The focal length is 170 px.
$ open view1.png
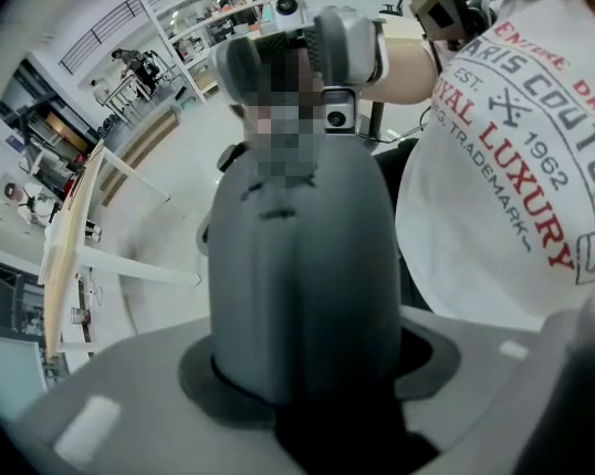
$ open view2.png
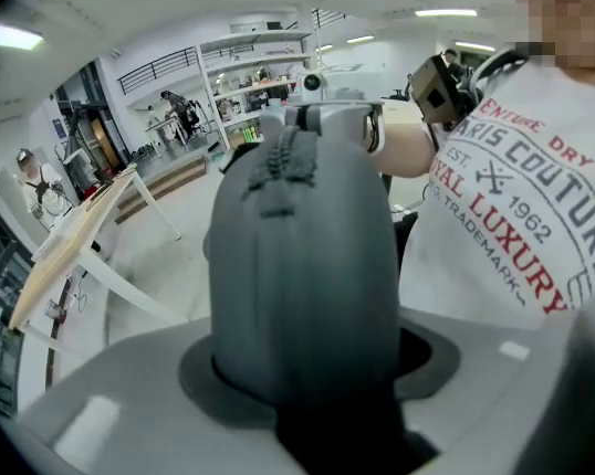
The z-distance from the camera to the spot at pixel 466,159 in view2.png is 12.4 centimeters.
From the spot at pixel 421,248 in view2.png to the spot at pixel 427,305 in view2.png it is 9.8 centimeters.
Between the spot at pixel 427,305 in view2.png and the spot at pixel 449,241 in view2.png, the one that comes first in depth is the spot at pixel 449,241 in view2.png.
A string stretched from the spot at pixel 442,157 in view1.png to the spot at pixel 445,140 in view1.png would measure 2.2 centimeters.
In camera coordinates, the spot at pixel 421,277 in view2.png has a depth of 23.5 centimeters.
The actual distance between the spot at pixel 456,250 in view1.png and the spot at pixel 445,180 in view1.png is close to 9.2 centimeters.
